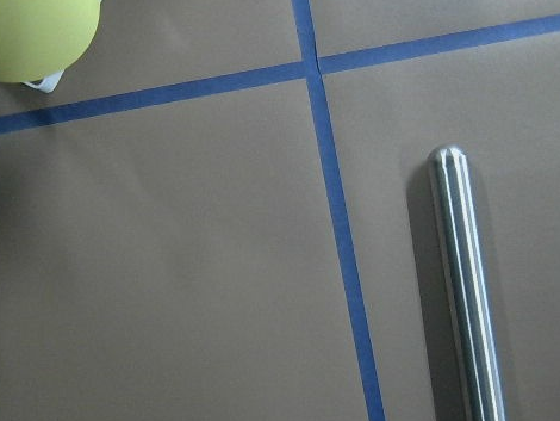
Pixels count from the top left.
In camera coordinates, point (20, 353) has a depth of 33.1 cm.
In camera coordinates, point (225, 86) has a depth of 33.0 cm.
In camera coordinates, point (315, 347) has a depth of 32.9 cm.
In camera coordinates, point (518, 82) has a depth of 32.6 cm.
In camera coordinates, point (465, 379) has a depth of 31.5 cm.
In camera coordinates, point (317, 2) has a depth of 32.8 cm.
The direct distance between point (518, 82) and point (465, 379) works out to 17.8 cm.
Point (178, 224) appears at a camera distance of 33.0 cm.
